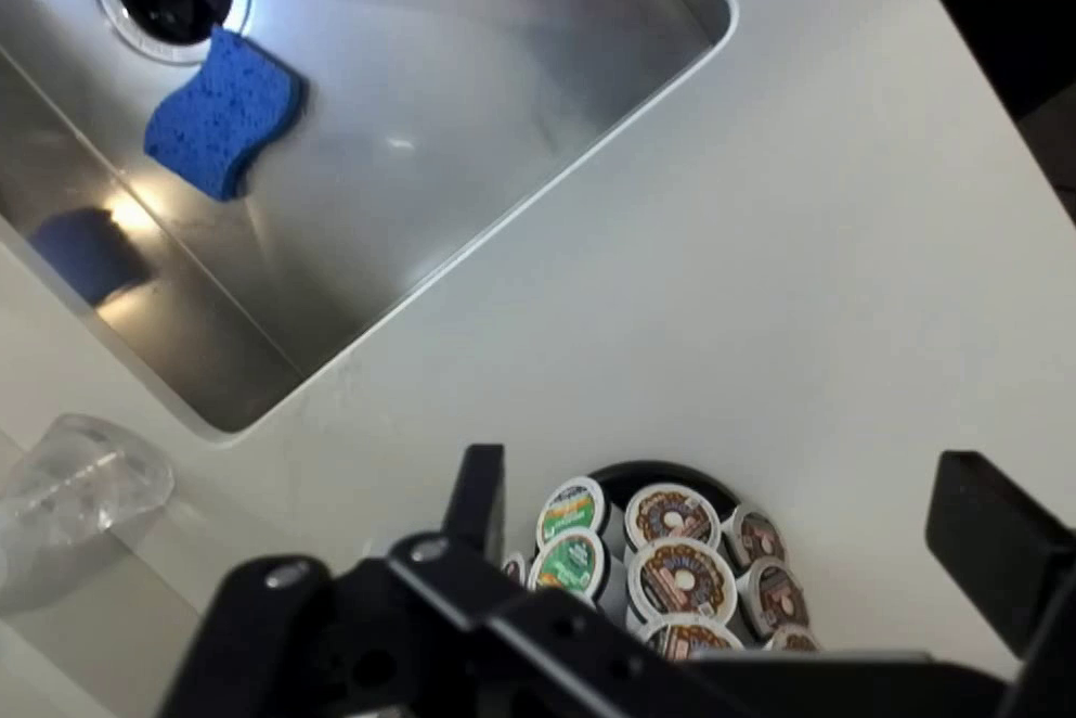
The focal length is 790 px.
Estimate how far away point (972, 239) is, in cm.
44.3
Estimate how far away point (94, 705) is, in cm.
47.3
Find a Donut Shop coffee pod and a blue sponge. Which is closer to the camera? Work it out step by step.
Donut Shop coffee pod: pixel (670, 511), depth ≈ 42.2 cm
Blue sponge: pixel (217, 120), depth ≈ 59.8 cm
Comparison: 42.2 < 59.8
Closer: Donut Shop coffee pod
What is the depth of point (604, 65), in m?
0.589
